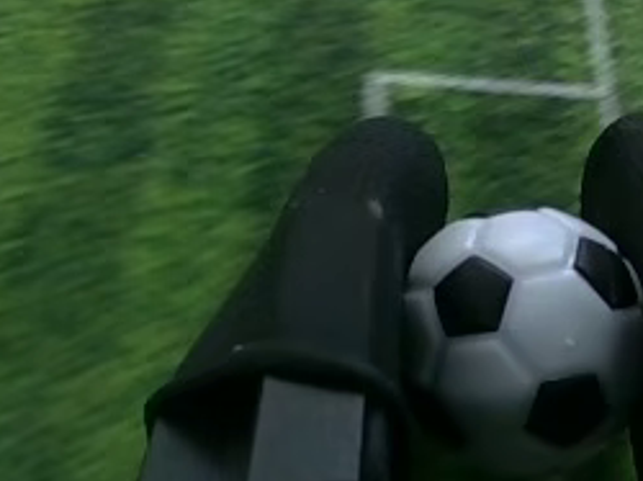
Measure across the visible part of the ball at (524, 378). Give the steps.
Physical size ≈ 2.1 cm
Opposite edges: (524, 209), (524, 471)
Size in the image = 471 − 209 = 262 px
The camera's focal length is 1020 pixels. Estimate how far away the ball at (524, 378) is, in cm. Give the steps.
Distance = focal length × physical size ÷ size in the image = 1020 × 2.1 ÷ 262 = 8.2 cm
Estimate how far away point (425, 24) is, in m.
0.14
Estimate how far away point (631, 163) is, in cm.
8.9
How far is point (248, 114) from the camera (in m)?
0.13
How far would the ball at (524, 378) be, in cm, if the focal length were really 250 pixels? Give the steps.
Distance = focal length × physical size ÷ size in the image = 250 × 2.1 ÷ 262 = 2.0 cm
